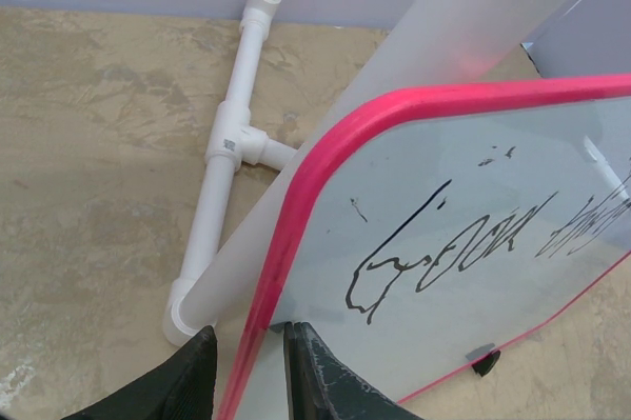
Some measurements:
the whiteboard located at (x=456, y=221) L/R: right
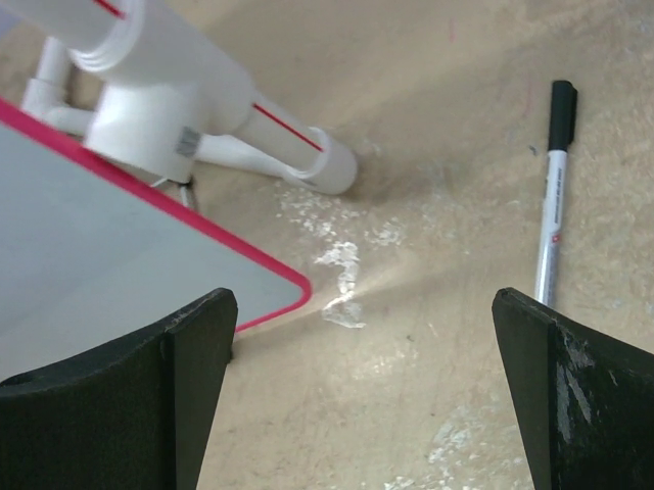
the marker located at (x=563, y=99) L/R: right
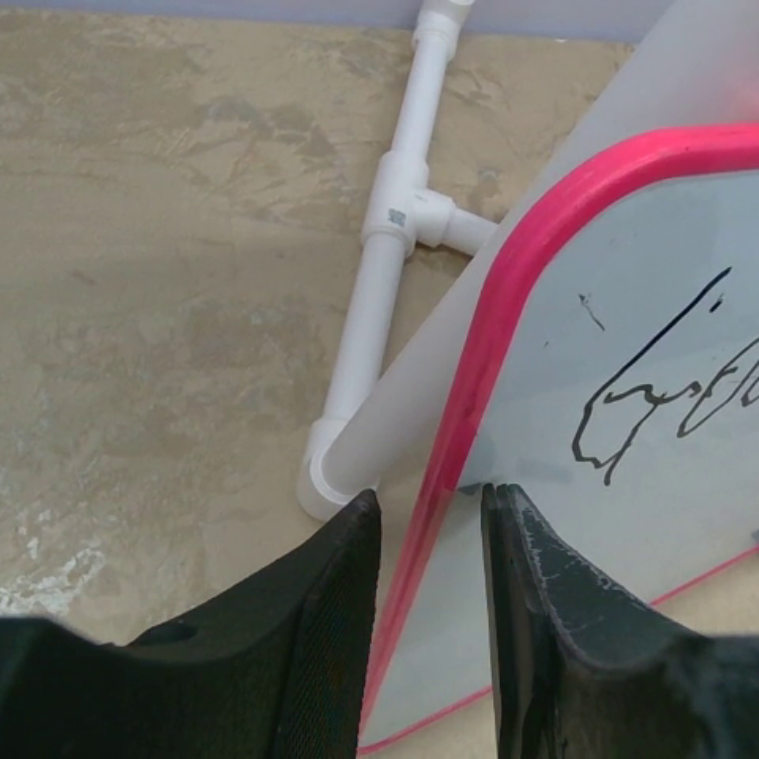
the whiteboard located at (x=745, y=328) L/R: right
